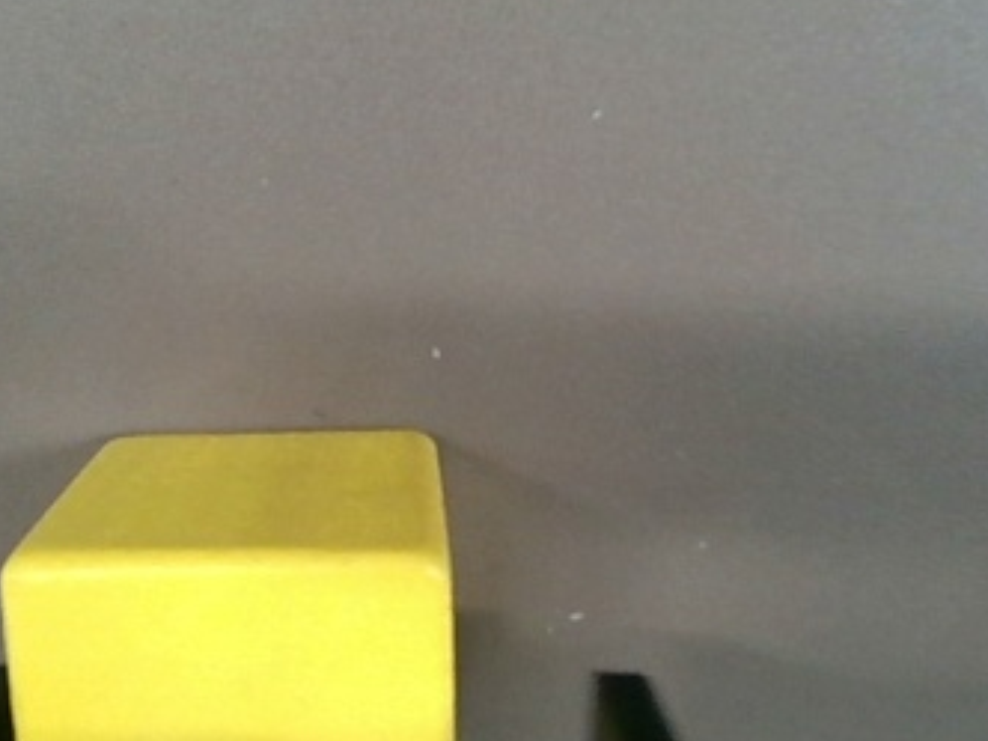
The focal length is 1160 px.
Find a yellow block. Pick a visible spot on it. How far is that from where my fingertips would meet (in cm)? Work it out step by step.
Where the fingertips would meet: pixel (321, 718), depth ≈ 16.4 cm
Yellow block: pixel (233, 682), depth ≈ 12.4 cm
Forward = object depth - fingertip depth = 12.4 - 16.4 = -4.0 cm
Right of the fingertips ≈ -0.7 cm
Down from the fingertips ≈ -1.8 cm
Total distance = √(forward² + right² + down²) = √((-4.0)² + (-0.7)² + (-1.8)²) = 4.4 cm
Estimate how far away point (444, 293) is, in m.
0.167
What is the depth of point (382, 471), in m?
0.153
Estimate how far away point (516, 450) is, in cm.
17.1
